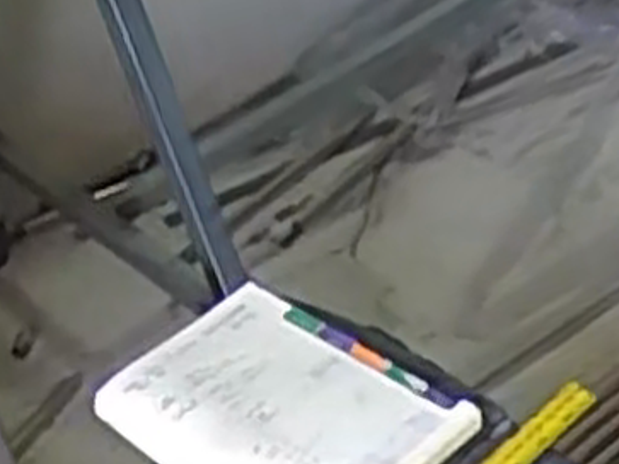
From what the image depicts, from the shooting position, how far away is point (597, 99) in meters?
1.667

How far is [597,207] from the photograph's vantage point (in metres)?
1.539

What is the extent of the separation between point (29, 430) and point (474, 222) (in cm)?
56.0

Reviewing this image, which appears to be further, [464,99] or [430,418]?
[464,99]

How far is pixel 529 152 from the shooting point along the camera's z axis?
1635 mm

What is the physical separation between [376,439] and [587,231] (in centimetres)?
74.9

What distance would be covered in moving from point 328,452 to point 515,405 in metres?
0.540

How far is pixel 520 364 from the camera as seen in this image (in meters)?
1.357

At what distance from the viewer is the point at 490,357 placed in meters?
1.383

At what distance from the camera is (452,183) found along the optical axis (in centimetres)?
162.2

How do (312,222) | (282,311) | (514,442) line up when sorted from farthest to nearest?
1. (312,222)
2. (282,311)
3. (514,442)

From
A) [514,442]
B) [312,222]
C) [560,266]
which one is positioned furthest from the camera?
[312,222]

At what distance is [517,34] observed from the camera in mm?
1713

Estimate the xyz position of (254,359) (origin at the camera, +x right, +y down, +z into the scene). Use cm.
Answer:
(-3.6, 8.3, 87.7)

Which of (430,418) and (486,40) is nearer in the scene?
(430,418)

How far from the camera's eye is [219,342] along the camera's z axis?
895mm

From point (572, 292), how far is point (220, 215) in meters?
0.423

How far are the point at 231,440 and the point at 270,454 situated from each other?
0.030m

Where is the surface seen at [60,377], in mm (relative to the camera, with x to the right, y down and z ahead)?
(-277, 162, 1486)

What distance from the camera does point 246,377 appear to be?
2.839 feet

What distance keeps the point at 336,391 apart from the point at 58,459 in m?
0.612

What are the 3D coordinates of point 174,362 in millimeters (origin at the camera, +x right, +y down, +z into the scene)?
(-89, 86, 878)

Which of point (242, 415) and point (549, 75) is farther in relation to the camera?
point (549, 75)
